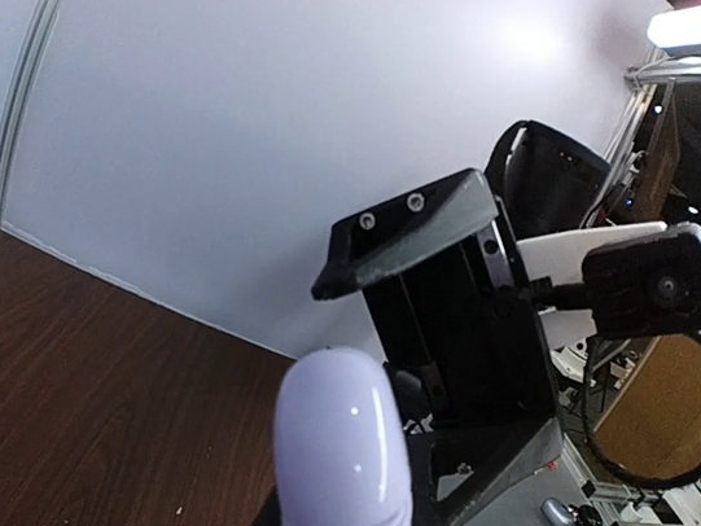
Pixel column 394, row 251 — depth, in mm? 123 millimeters
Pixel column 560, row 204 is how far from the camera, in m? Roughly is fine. 0.21 meters
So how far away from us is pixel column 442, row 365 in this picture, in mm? 187 millimeters
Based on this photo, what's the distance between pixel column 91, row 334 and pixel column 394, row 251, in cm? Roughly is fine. 55 centimeters
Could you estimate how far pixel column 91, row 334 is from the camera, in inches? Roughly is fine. 20 inches
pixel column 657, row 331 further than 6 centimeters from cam yes
